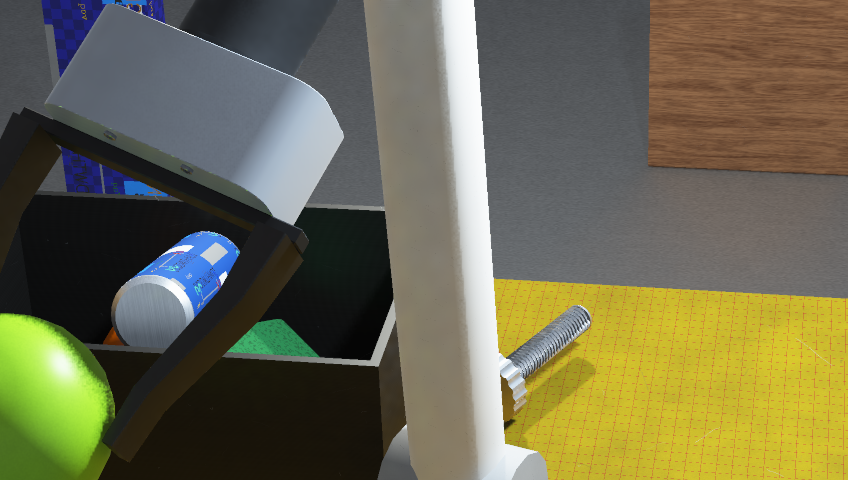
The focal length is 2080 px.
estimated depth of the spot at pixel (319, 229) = 1.40 m
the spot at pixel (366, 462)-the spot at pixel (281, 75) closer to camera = the spot at pixel (281, 75)
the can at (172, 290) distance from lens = 1.27 m
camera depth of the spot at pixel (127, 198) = 1.42 m
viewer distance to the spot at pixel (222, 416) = 1.25 m
